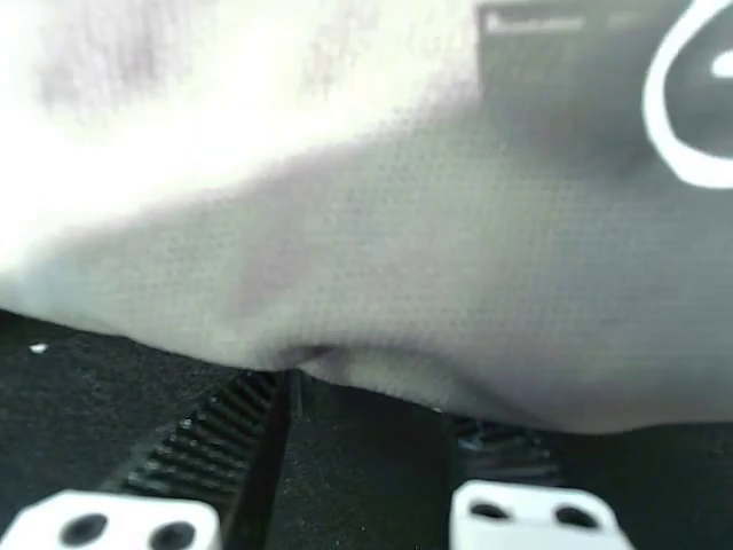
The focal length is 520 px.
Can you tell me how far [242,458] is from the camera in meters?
0.105

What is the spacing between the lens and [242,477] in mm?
100

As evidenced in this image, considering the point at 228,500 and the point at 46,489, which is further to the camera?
the point at 46,489

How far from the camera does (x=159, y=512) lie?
86 millimetres

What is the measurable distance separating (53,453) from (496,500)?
0.449 ft

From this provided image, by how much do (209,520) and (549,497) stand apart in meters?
0.058

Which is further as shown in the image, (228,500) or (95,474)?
(95,474)

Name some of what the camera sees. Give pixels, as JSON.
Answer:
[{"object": "grey shirt", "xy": [378, 264]}]

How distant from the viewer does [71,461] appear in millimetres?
161

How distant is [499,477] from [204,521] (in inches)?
2.15

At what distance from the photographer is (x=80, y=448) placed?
16.0cm

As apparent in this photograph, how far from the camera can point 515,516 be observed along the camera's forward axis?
0.289 feet

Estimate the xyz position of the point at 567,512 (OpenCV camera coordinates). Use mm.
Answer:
(37, 42, 90)

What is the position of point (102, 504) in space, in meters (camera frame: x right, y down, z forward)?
(-0.042, 0.039, 0.087)

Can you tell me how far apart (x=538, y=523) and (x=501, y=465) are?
0.017 meters

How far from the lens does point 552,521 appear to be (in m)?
0.088

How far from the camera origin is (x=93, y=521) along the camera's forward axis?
8.5 centimetres
